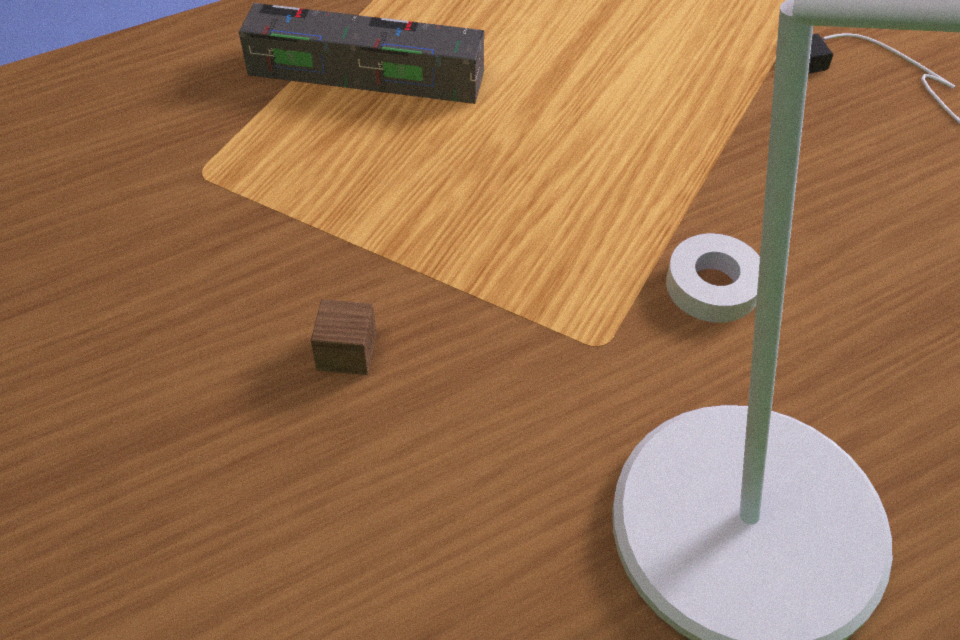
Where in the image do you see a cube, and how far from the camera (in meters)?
[344,337], 0.665 meters

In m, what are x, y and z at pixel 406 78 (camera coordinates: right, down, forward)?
(-0.061, -0.199, 0.848)

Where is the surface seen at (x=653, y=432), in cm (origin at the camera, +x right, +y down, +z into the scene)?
(10.9, 7.1, 64.6)

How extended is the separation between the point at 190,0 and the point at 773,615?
1.808 m

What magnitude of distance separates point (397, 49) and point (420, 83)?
3.6 centimetres

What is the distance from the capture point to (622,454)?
0.654 metres

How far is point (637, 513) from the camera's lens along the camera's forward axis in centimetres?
60.9

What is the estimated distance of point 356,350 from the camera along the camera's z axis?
66.7cm

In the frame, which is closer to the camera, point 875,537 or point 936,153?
point 875,537

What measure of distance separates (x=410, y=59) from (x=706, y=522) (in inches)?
17.41

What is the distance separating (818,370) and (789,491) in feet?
0.366

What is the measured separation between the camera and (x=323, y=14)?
0.854 m

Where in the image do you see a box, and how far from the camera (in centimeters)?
(363,52), 83.4 centimeters

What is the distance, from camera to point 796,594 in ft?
1.899

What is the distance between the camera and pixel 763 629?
56.6 cm

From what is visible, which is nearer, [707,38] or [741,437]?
[741,437]

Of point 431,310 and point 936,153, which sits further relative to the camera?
point 936,153

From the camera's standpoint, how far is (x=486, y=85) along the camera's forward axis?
2.860ft

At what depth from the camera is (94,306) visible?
0.723 metres
